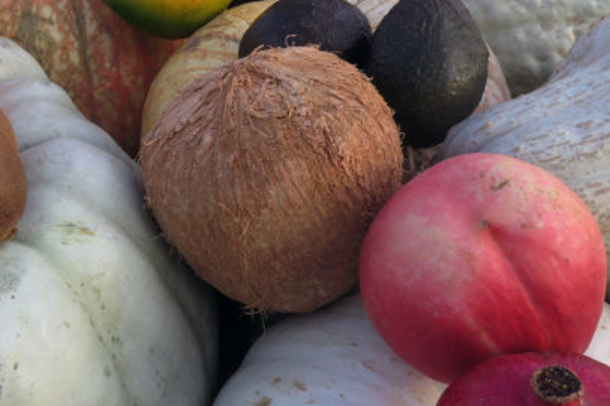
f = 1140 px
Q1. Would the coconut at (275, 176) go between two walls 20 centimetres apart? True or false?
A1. true

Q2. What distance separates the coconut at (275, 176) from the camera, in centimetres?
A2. 48.5 centimetres

